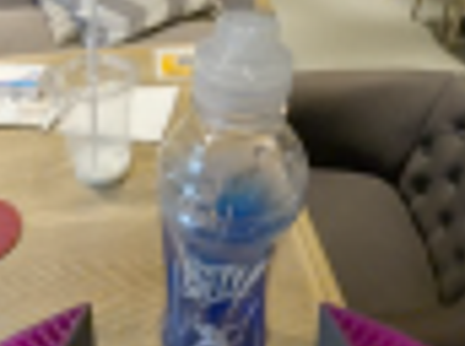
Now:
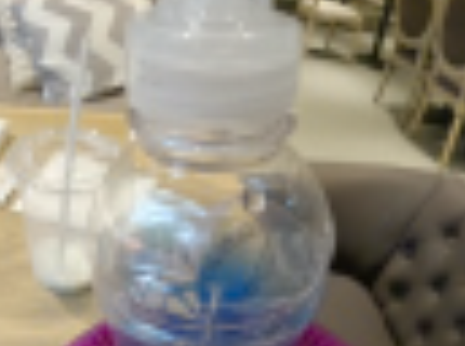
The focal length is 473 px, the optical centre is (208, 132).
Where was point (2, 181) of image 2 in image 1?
[47, 111]
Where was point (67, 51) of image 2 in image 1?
[101, 1]
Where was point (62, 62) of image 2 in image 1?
[98, 11]
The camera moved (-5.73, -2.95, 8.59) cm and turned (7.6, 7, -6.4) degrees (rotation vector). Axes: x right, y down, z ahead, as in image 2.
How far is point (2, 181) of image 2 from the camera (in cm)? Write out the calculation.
In image 1: (47, 111)
Lens distortion: too large to triangulate
Depth by eye ~ 46.2 cm
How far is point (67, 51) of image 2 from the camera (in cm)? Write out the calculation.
In image 1: (101, 1)
Lens distortion: too large to triangulate
Depth by eye ~ 119.1 cm
